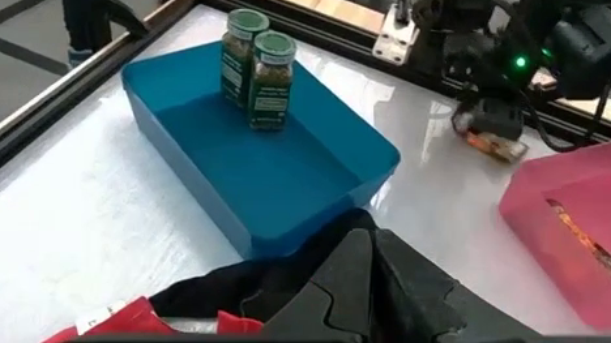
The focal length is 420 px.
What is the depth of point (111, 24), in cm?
56.6
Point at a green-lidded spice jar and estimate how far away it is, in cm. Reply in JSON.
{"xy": [248, 22], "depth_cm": 45.8}
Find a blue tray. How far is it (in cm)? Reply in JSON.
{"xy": [272, 181], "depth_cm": 46.3}
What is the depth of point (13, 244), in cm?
35.4
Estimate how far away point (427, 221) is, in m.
0.475
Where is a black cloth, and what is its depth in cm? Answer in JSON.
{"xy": [248, 288], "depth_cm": 34.4}
